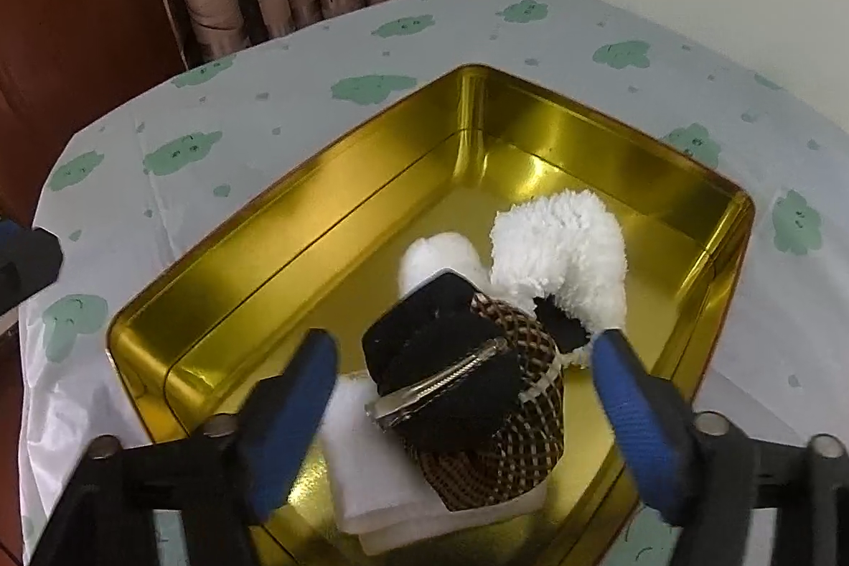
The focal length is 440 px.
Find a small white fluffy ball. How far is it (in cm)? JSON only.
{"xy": [431, 261], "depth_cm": 17.5}
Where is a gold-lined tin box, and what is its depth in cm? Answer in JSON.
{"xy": [682, 178], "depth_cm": 20.0}
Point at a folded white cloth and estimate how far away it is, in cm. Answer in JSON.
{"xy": [367, 480], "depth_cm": 11.2}
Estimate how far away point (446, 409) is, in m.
0.118
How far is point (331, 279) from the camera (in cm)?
21.1
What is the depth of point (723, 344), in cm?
18.2
